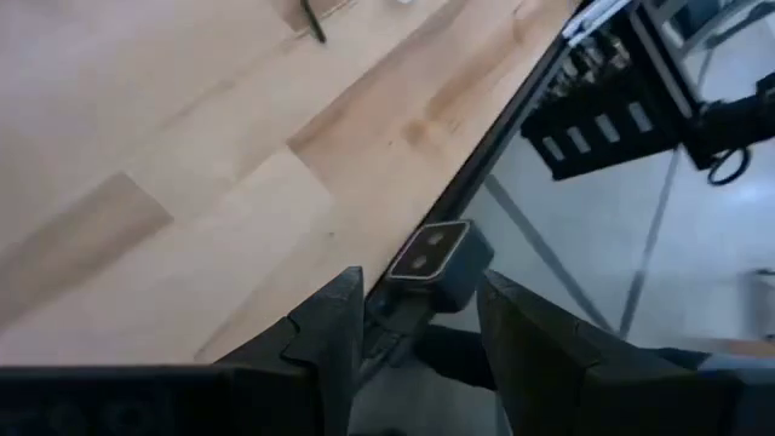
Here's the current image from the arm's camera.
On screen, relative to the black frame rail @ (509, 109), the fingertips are lower.
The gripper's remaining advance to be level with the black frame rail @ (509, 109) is 25.1 cm.
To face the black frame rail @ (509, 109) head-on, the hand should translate 9.1 cm right and 3.1 cm up.
